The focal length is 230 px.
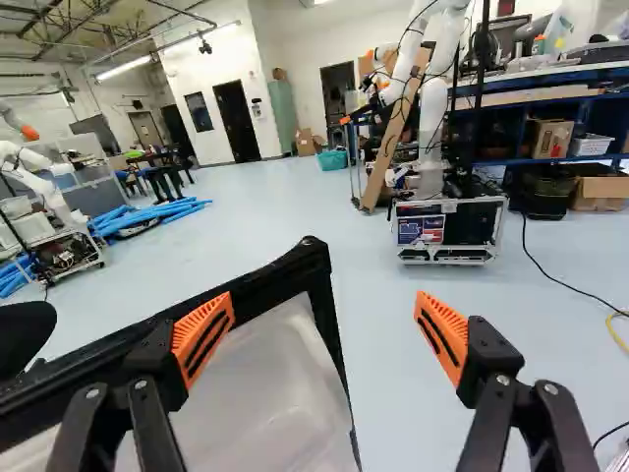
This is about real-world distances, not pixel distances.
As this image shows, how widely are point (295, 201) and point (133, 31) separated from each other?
686.0 centimetres

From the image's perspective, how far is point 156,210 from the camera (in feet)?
10.062

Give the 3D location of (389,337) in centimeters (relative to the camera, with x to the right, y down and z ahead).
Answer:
(29.5, 41.4, 104.9)

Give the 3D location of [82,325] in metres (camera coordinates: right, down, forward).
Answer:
(-1.525, 0.509, 1.445)

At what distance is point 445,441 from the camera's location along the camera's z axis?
692mm

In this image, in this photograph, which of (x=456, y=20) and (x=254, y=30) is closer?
(x=456, y=20)

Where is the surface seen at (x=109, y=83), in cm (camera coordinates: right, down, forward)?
(-564.9, -428.2, 599.8)

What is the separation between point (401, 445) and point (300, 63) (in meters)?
7.329

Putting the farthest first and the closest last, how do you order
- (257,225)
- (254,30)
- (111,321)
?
(254,30)
(257,225)
(111,321)

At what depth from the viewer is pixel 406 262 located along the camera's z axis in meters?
1.460

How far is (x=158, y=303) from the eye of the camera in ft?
5.025

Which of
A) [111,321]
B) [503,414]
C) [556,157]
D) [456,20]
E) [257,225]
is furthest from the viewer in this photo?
[257,225]

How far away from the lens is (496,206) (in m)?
1.210

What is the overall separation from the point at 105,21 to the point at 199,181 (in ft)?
13.650

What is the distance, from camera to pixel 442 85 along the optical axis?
113.6 centimetres

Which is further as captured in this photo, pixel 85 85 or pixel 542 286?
pixel 85 85

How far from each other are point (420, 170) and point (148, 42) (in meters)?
8.208

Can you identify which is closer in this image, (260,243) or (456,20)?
(456,20)

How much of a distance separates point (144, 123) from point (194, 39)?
9.116 ft

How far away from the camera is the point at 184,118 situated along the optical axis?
261.12 inches

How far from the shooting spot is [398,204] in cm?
130.9

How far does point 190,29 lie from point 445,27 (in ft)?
23.118

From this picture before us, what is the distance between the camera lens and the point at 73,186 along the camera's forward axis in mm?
2597
